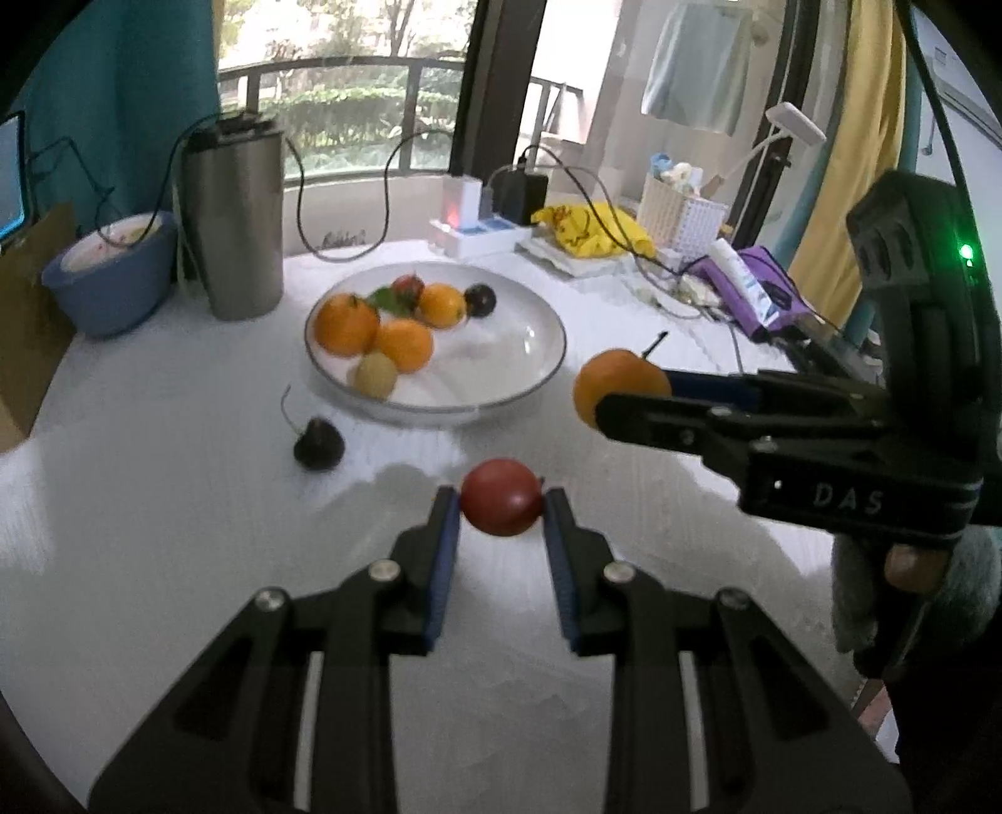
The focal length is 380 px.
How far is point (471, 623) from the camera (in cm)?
14.4
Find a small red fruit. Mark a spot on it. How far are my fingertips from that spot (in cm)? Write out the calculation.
Where the fingertips would meet: pixel (497, 504), depth ≈ 13.1 cm
Small red fruit: pixel (502, 505), depth ≈ 11.5 cm
Ahead = object depth − fingertip depth = 11.5 − 13.1 = -1.6 cm
Right of the fingertips ≈ 0.2 cm
Down from the fingertips ≈ -0.4 cm
Distance = √(ahead² + right² + down²) = √((-1.6)² + 0.2² + (-0.4)²) = 1.7 cm
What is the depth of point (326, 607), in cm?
6.9
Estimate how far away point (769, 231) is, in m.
0.909
